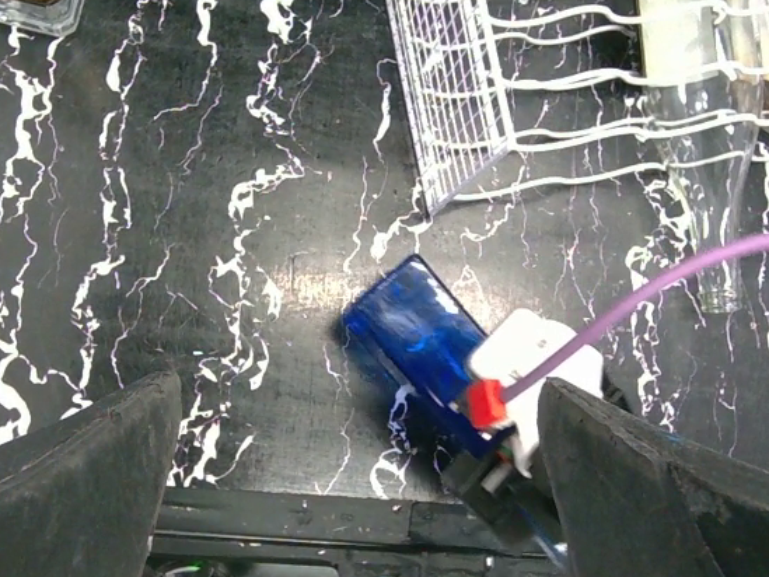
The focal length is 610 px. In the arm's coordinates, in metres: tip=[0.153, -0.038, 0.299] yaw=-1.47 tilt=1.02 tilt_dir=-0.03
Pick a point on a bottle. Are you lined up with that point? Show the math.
Bottle: at (24, 7)
Where the gripper would land if lowered vertically: (277, 394)
Error right in the picture ≈ -0.176 m
Error up in the picture ≈ 0.254 m
Picture right, in the arm's axes = (cos(yaw), sin(yaw)) = (cos(-1.47), sin(-1.47)) = (0.101, -0.995)
Picture up, in the arm's axes = (-sin(yaw), cos(yaw)) = (0.995, 0.101)
Move = error right × picture right + error up × picture up = -0.176 × (0.101, -0.995) + 0.254 × (0.995, 0.101) = (0.235, 0.201) m
Goal = tip + move = (0.153, -0.038) + (0.235, 0.201) = (0.388, 0.163) m
Length of the move = √(0.235² + 0.201²) = 0.309 m
Lined up (within 0.02 m)? 0.309 ≥ 0.02, so no
